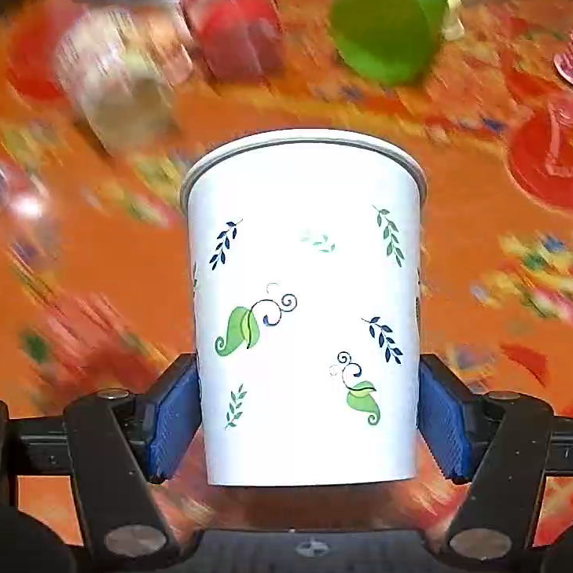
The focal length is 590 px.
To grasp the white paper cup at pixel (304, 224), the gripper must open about 5.2cm.
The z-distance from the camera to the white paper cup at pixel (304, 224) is 12.9cm.
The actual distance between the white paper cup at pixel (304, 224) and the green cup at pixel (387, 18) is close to 29.0cm.
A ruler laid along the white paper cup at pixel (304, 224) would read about 7.9cm.
